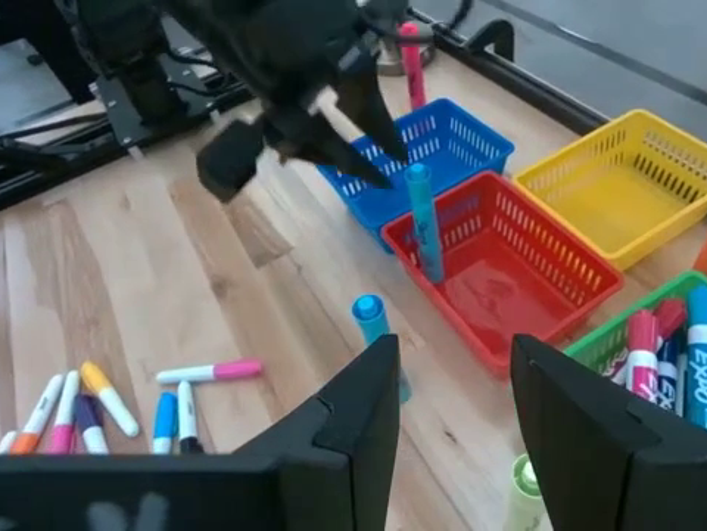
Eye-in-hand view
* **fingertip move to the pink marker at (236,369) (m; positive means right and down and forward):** -0.147, 0.151, 0.226
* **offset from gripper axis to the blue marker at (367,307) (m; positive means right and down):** -0.034, 0.056
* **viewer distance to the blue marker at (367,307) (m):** 0.261
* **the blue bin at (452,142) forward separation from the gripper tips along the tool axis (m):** 0.418
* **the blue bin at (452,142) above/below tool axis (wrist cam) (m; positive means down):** -0.003
